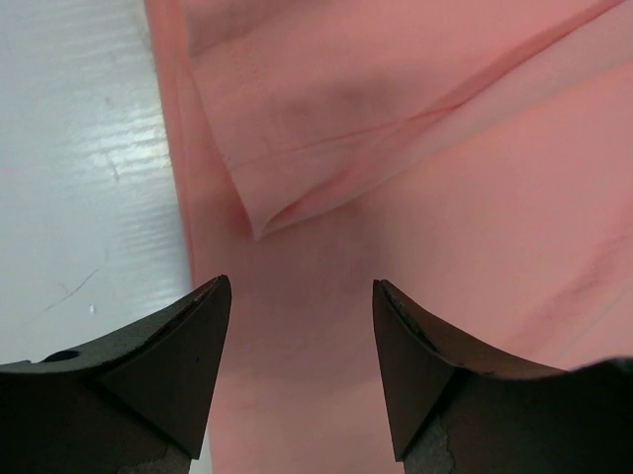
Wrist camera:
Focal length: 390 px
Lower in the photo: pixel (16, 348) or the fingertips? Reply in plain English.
Pixel (16, 348) is lower in the photo.

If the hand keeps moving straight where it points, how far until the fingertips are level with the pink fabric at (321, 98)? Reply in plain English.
Only counting the approach direction, the pink fabric at (321, 98) is forward of the fingertip plane by 6.8 cm.

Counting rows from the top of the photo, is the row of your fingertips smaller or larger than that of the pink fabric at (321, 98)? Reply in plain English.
The row number is larger for the fingertips.

